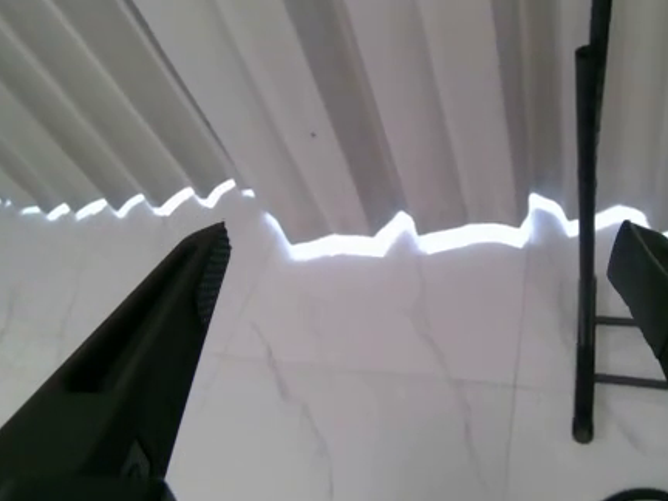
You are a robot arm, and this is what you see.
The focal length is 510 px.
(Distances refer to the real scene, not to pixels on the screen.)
The straight-line distance between the spot at pixel (255, 22) and the spot at pixel (563, 381) is 984 millimeters.
The distance from the camera to the spot at pixel (257, 340) comes out to 1347 millimeters.
Comparing how far the spot at pixel (563, 381) and the spot at pixel (56, 146) are from the camera, the farther is the spot at pixel (56, 146).
